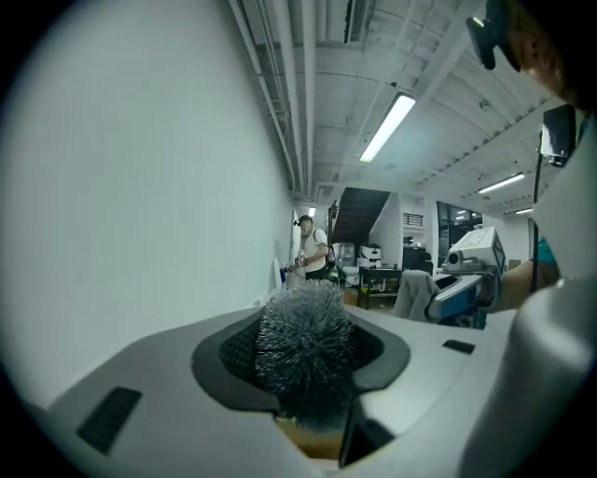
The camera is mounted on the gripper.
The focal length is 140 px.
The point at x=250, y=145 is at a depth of 101 cm.
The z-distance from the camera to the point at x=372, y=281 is 284 cm.
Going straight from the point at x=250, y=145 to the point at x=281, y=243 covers 171 cm.
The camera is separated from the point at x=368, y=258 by 347 cm.
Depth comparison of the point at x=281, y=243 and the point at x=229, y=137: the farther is the point at x=281, y=243.
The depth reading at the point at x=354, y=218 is 392 cm.
